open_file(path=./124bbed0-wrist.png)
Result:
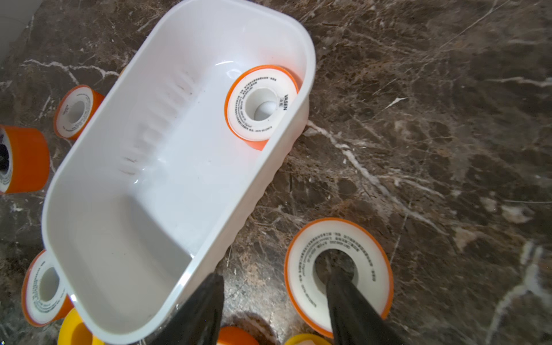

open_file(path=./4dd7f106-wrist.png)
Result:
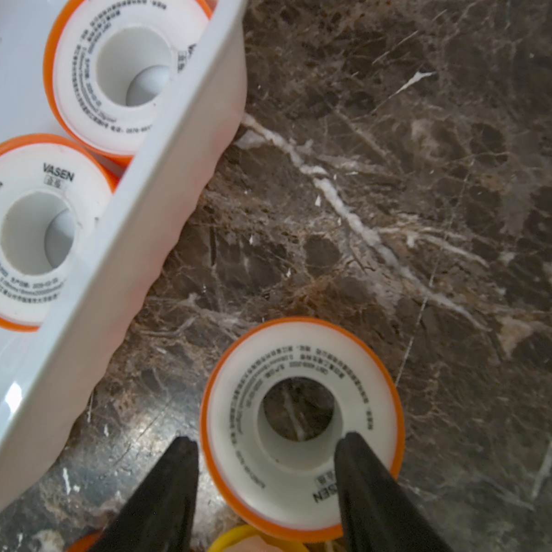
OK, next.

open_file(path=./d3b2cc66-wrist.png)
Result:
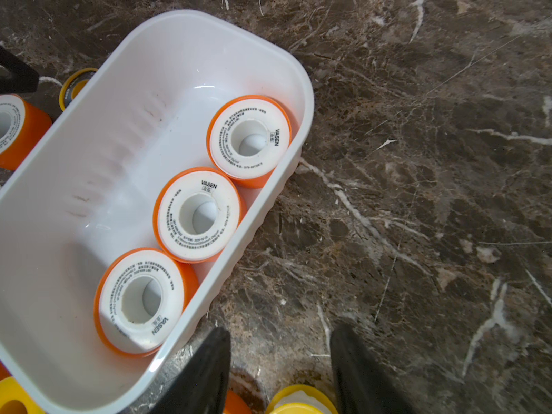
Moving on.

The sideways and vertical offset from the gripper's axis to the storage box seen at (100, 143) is 155 mm left and 44 mm up.
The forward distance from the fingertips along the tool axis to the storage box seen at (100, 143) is 135 mm.
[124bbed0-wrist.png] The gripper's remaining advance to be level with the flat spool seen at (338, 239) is 43 mm.
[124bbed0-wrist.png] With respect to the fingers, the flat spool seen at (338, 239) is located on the right.
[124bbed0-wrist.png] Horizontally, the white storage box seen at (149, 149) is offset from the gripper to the left.
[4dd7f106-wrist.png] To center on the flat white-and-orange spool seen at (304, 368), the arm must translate right.
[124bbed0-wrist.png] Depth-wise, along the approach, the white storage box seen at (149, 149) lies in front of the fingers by 143 mm.
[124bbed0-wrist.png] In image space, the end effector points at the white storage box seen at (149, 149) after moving up.
